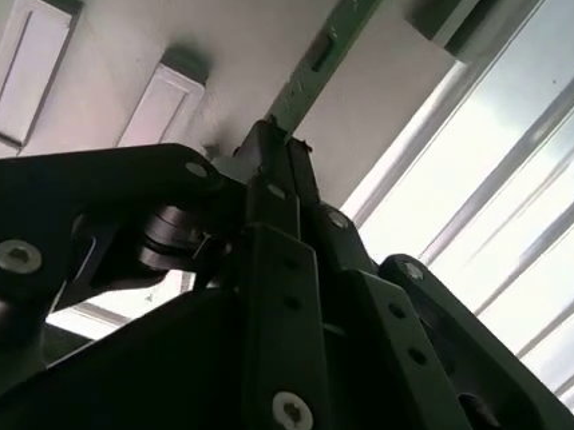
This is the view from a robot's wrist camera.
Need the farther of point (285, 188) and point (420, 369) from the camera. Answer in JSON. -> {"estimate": "point (285, 188)"}
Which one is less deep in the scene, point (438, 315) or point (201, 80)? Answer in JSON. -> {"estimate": "point (438, 315)"}
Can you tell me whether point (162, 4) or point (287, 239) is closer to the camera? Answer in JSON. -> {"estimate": "point (287, 239)"}
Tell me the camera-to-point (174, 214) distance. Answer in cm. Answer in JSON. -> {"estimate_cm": 10.7}
